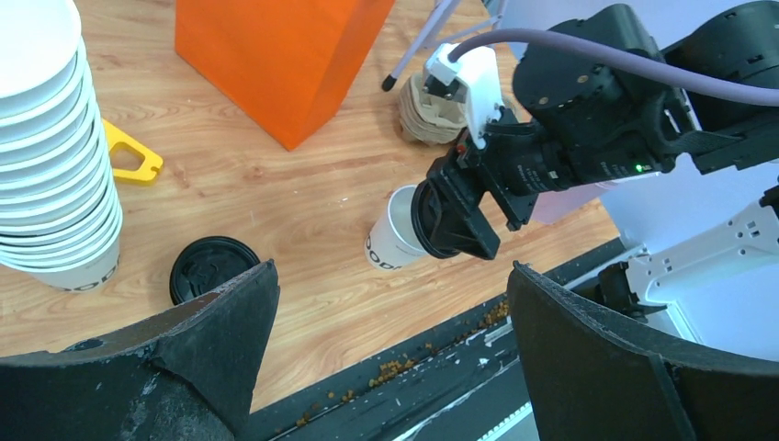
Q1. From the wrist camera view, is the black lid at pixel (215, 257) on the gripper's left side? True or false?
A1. true

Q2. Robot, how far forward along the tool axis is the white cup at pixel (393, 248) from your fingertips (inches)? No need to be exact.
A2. 8

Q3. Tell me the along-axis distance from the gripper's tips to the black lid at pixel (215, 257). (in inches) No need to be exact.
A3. 6

